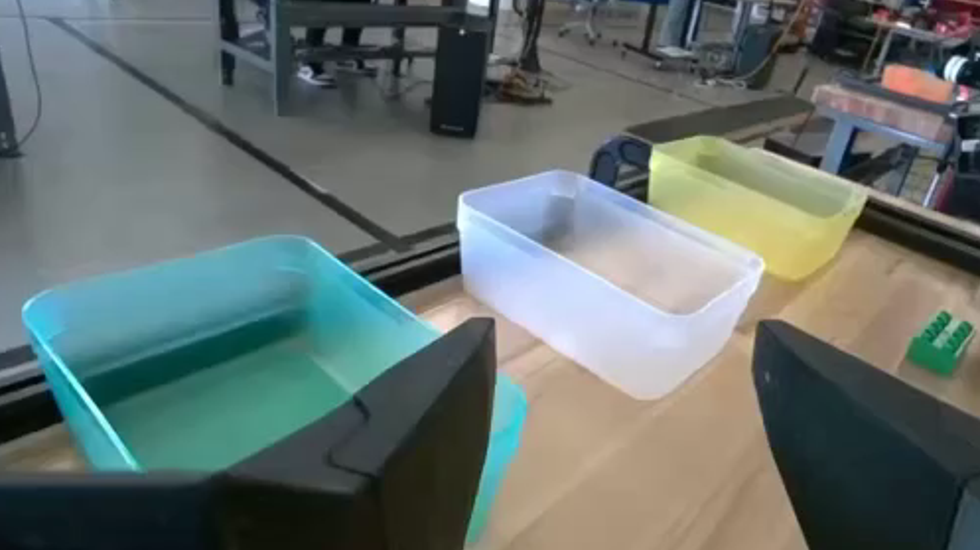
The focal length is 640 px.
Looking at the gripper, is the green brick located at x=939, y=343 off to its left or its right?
right
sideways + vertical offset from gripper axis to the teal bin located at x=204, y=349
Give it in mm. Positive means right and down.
[-203, 109]
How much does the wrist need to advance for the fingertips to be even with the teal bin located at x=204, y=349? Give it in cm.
19.0
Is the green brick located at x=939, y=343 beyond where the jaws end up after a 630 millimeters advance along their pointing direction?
Nope
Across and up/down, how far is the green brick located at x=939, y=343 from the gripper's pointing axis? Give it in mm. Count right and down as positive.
[255, 176]
